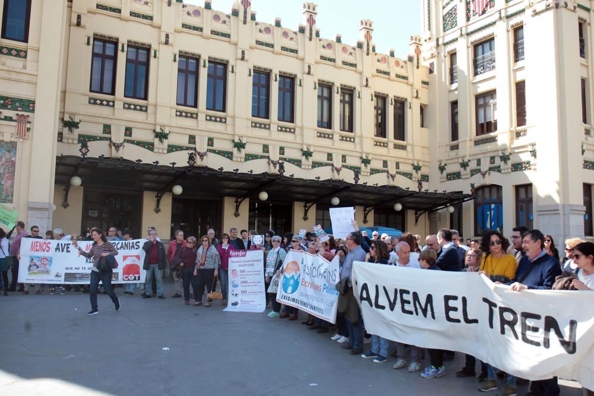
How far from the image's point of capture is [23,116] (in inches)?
606

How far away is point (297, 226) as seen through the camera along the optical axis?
22.0 m

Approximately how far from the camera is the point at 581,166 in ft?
68.2

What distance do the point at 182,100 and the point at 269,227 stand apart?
6.52 metres

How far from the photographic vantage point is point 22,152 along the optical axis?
1526 cm

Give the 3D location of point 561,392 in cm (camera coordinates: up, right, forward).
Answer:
(-239, 324, 620)

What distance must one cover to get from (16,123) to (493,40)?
20088mm

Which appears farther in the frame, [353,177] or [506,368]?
[353,177]

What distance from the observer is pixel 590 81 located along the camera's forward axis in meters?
21.9

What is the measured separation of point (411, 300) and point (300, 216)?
15.1 meters

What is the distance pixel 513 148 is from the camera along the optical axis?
72.3ft

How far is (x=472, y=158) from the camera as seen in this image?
23.8m

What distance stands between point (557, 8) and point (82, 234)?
21.0m

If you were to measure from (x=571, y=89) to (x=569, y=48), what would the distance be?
5.81 ft

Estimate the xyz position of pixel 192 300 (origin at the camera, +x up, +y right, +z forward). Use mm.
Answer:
(-2715, -2770, 13320)

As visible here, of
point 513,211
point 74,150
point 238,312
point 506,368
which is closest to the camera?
point 506,368

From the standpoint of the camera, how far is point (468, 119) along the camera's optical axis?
24031mm

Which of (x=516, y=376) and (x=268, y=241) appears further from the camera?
(x=268, y=241)

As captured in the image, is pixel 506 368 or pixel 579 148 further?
pixel 579 148

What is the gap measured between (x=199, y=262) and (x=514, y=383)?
8336 mm

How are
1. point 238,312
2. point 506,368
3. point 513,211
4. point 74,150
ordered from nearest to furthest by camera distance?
1. point 506,368
2. point 238,312
3. point 74,150
4. point 513,211

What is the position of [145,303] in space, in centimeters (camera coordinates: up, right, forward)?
(-263, -380, 1261)

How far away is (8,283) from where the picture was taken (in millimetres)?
13812
